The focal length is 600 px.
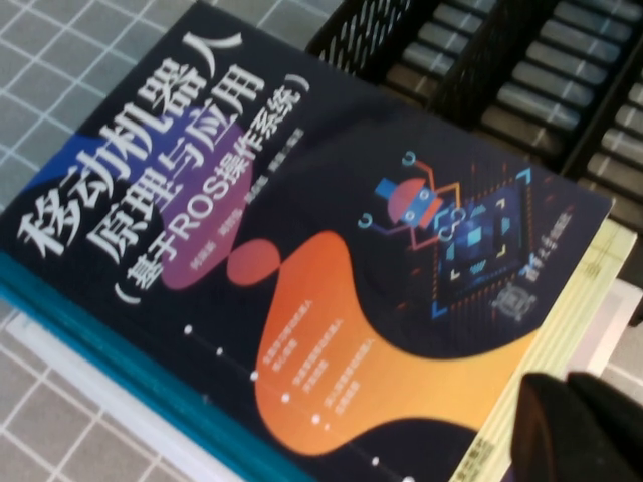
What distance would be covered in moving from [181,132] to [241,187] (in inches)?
1.88

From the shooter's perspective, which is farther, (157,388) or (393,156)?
(393,156)

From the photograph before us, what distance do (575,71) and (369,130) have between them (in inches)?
10.35

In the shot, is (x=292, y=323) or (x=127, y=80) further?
(x=127, y=80)

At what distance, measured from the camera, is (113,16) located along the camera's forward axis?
516mm

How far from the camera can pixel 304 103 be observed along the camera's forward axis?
0.32 metres

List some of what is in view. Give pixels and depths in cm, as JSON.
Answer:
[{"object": "yellow-green book", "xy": [563, 321], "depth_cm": 27.6}]

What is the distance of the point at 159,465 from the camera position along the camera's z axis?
1.222 ft

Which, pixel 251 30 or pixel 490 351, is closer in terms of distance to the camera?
pixel 490 351

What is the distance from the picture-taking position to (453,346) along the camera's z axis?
0.26 meters

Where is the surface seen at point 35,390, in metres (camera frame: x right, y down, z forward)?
(-0.183, 0.087, 0.398)

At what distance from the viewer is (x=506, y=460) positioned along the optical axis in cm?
25.5

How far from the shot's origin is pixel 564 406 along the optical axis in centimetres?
9.1

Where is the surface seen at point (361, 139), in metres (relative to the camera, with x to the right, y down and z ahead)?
(0.023, -0.060, 0.305)

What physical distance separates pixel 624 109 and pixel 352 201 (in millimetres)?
289

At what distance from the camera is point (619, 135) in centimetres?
45.3

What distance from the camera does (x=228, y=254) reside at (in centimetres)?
28.5

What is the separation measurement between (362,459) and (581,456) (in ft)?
0.57
